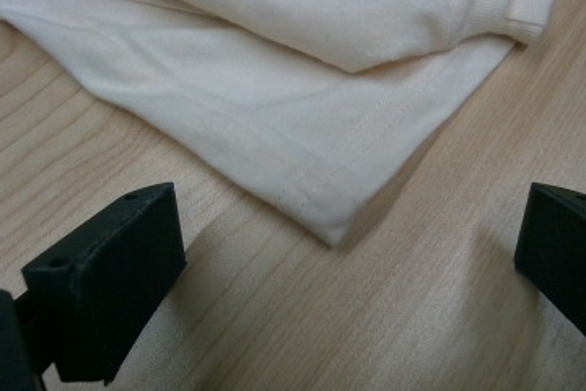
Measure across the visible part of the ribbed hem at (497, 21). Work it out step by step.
Real size ≈ 2.7 cm
Opposite edges: (467, 21), (546, 21)
Size in the image = 546 - 467 = 79 px
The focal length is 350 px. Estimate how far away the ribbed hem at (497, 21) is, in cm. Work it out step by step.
Depth = focal length * real size / size in the image = 350 * 2.7 / 79 = 12.0 cm
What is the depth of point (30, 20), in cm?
12.5
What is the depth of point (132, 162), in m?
0.110
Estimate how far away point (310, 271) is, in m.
0.095
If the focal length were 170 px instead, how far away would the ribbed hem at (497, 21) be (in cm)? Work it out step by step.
Depth = focal length * real size / size in the image = 170 * 2.7 / 79 = 5.8 cm
